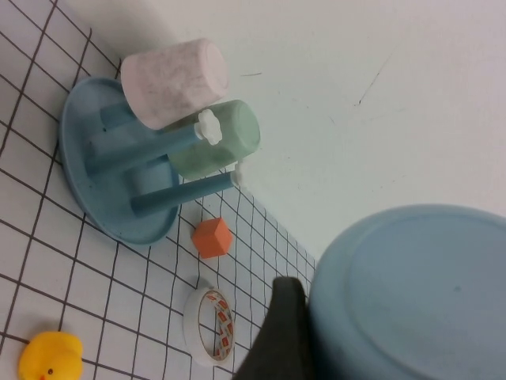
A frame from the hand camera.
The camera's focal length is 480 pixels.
(1) I need the length of the pale pink cup. (Unit: millimeters)
Solution: 104 millimeters
(2) how wide would u say the pale pink cup is
(Unit: millimeters)
Solution: 67 millimeters
(3) Given the tape roll and the pale pink cup, return the one closer to the camera.
Solution: the pale pink cup
(4) Give me the direct distance from the tape roll at (209, 324) to the orange block at (211, 238). (Unit: millimeters)
Solution: 109 millimeters
(5) the depth at the orange block? (Unit: millimeters)
Solution: 618 millimeters
